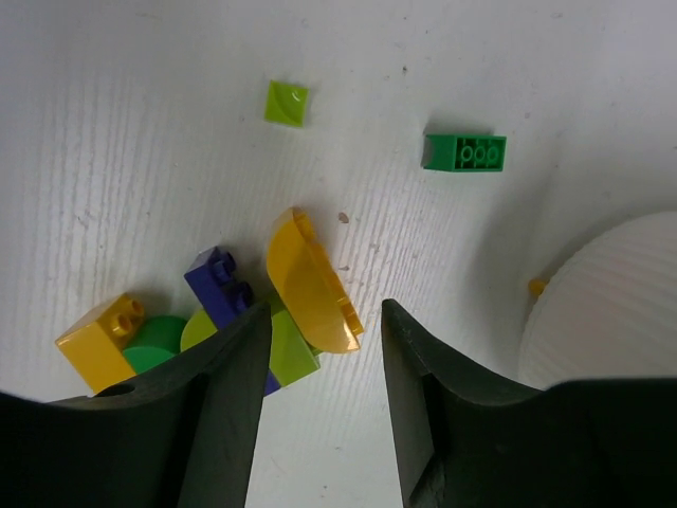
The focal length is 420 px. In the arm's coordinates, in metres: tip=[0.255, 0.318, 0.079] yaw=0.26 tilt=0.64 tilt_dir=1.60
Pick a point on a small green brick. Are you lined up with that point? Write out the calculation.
Small green brick: pixel (286, 106)
Spot straight below the gripper: (318, 290)
Offset right in the image ≈ -0.009 m
Offset up in the image ≈ 0.073 m
Image right, in the arm's axes = (cos(yaw), sin(yaw)) = (cos(0.26), sin(0.26)) = (0.966, 0.257)
Image up, in the arm's axes = (-sin(yaw), cos(yaw)) = (-0.257, 0.966)
Move = offset right * image right + offset up * image up = -0.009 * (0.966, 0.257) + 0.073 * (-0.257, 0.966) = (-0.027, 0.068) m
Target = tip + move = (0.255, 0.318) + (-0.027, 0.068) = (0.228, 0.386) m
Length of the move = sqrt((-0.027)^2 + 0.068^2) = 0.073 m
Lined up (within 0.02 m)? 0.073 >= 0.02, so no
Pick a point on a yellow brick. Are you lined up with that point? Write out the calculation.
Yellow brick: pixel (92, 343)
Spot straight below the gripper: (318, 290)
Offset right in the image ≈ -0.090 m
Offset up in the image ≈ -0.017 m
Image right, in the arm's axes = (cos(yaw), sin(yaw)) = (cos(0.26), sin(0.26)) = (0.966, 0.257)
Image up, in the arm's axes = (-sin(yaw), cos(yaw)) = (-0.257, 0.966)
Move = offset right * image right + offset up * image up = -0.090 * (0.966, 0.257) + (-0.017) * (-0.257, 0.966) = (-0.083, -0.040) m
Target = tip + move = (0.255, 0.318) + (-0.083, -0.040) = (0.172, 0.278) m
Length of the move = sqrt((-0.083)^2 + (-0.040)^2) = 0.092 m
Lined up (within 0.02 m)? 0.092 >= 0.02, so no
